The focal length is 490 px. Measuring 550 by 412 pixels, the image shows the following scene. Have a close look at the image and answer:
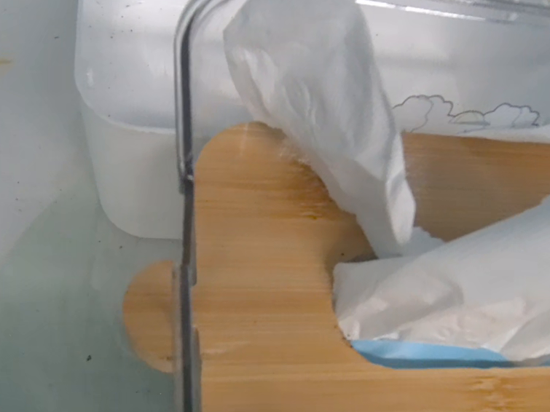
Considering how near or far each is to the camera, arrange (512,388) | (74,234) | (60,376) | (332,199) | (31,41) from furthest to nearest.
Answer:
1. (31,41)
2. (74,234)
3. (60,376)
4. (332,199)
5. (512,388)

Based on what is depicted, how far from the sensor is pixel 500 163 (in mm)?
148

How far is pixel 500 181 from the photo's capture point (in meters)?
0.145

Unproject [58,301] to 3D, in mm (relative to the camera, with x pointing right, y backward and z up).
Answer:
(-82, -181, -35)

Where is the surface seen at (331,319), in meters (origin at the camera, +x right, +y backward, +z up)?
(0.013, -0.112, -0.025)

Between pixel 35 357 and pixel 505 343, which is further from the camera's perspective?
pixel 35 357

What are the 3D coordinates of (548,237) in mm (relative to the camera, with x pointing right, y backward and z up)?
(52, -95, -6)

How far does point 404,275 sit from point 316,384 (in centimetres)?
2.9

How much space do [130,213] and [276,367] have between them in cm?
11.0

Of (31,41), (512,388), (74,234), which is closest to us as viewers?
(512,388)

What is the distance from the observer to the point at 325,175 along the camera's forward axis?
0.126 metres

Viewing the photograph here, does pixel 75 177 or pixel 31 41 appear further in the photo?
pixel 31 41

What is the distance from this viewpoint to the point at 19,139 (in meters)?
0.216

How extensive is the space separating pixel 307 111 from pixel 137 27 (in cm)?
17.1

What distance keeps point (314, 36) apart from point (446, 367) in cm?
7.6

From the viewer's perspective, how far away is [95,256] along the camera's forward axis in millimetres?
194

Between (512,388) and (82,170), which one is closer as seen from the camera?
(512,388)

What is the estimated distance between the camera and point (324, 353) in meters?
0.107

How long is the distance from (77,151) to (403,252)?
15.8cm

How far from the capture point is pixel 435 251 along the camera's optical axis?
0.103 meters

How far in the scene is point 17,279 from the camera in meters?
0.183

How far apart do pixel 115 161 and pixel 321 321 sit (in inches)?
3.91

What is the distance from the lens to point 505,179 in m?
0.145
